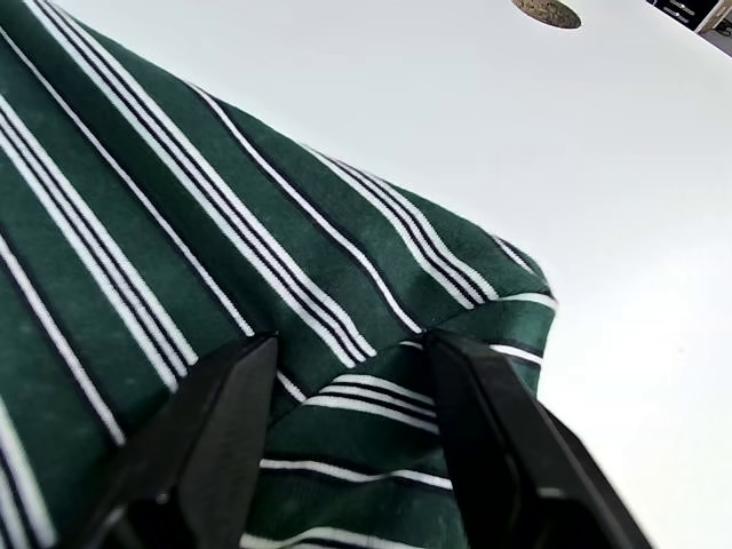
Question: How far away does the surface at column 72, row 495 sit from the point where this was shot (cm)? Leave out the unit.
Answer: 8

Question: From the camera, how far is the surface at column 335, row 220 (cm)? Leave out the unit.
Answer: 11

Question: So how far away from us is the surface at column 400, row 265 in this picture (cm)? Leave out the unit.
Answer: 11

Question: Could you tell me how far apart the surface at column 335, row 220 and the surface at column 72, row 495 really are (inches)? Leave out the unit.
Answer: 4

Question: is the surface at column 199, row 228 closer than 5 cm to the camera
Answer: nope

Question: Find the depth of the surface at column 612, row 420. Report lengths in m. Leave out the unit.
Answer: 0.11

